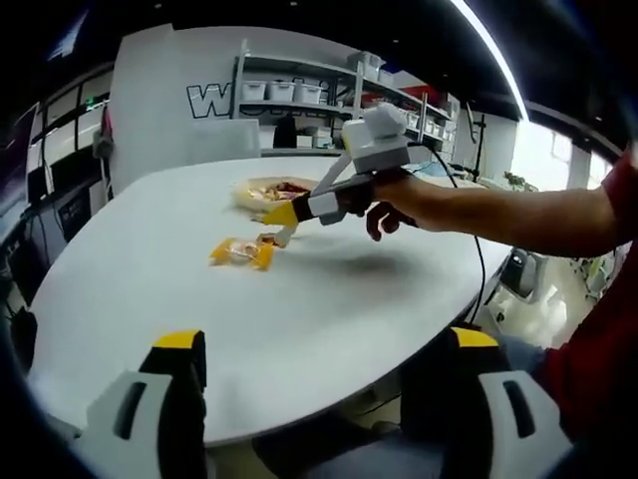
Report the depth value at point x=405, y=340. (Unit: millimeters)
Approximately 162 mm
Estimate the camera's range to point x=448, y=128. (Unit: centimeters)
Approximately 365.0 cm
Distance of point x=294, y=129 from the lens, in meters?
Approximately 2.393 m
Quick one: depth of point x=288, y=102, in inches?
Approximately 75.3 in
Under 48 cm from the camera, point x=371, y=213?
Yes
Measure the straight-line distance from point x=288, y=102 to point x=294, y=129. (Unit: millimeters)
Approximately 489 mm
